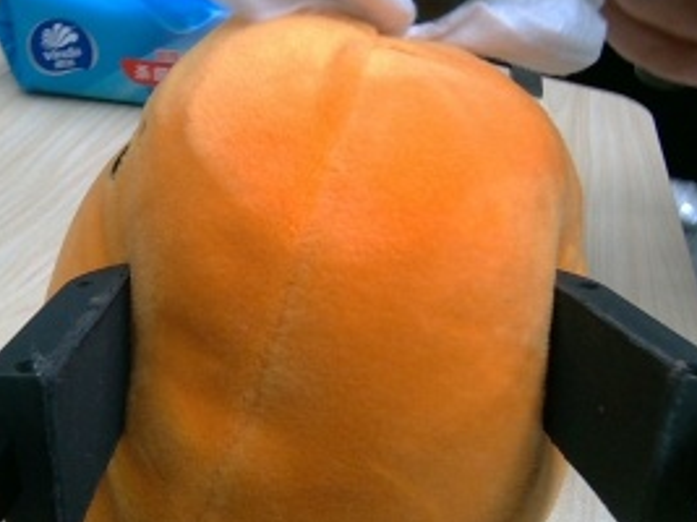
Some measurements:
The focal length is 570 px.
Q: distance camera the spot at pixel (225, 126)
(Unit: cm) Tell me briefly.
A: From where the picture was taken, the spot at pixel (225, 126) is about 7.4 centimeters away.
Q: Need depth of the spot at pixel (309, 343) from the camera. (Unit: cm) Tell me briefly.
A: The distance from the camera to the spot at pixel (309, 343) is 6.9 centimeters.
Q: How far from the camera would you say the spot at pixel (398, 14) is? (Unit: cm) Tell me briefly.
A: The estimated depth of the spot at pixel (398, 14) from the camera is 10.1 centimeters.
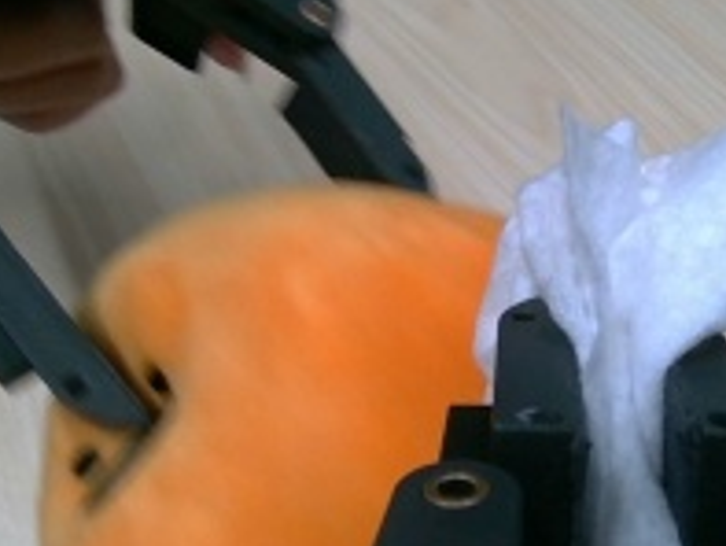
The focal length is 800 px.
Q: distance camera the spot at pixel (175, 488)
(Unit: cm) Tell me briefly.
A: From where the picture was taken, the spot at pixel (175, 488) is about 11.8 centimeters away.
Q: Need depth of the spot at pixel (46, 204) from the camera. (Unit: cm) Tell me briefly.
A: The distance from the camera to the spot at pixel (46, 204) is 28.6 centimeters.
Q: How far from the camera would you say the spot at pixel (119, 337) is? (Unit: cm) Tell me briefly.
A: The estimated depth of the spot at pixel (119, 337) from the camera is 14.2 centimeters.
